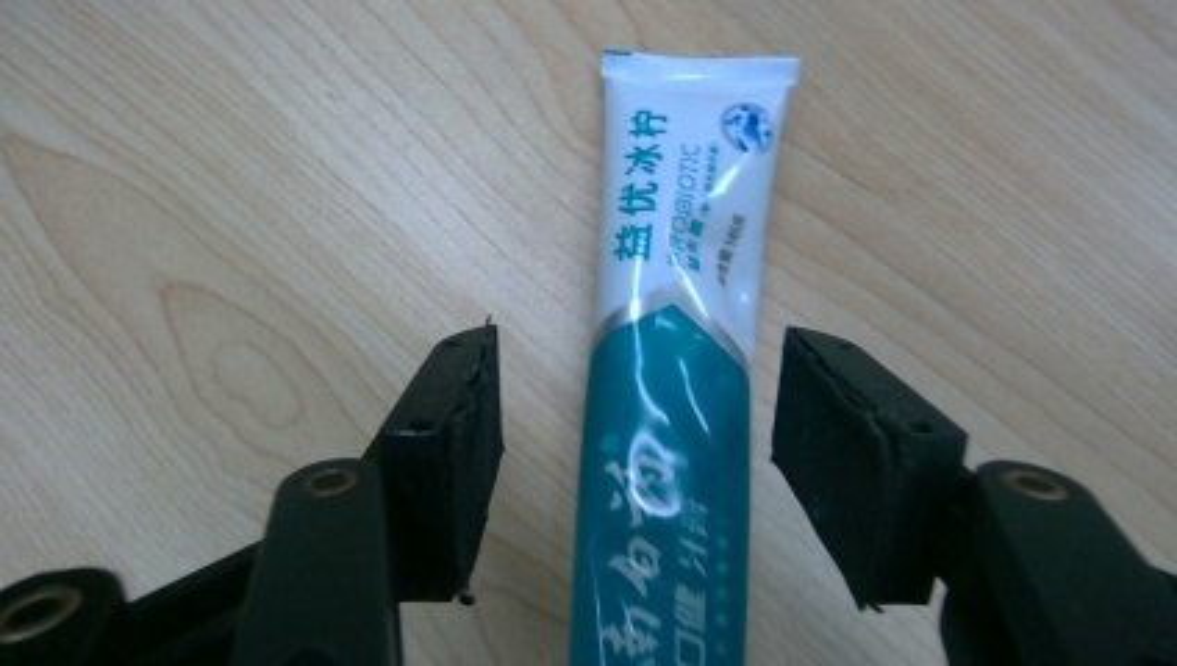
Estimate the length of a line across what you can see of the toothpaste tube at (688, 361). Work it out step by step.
Actual size ≈ 3.2 cm
Endpoints: (592, 356), (747, 365)
Size in pixels = √((747 − 592)² + (365 − 356)²) = 155 px
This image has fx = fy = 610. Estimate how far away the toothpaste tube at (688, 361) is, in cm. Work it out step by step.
Depth = focal length × actual size / size in pixels = 610 × 3.2 / 155 = 12.6 cm
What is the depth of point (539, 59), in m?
0.153
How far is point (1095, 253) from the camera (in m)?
0.147
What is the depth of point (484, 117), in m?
0.149
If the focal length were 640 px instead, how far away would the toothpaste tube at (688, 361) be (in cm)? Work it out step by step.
Depth = focal length × actual size / size in pixels = 640 × 3.2 / 155 = 13.2 cm
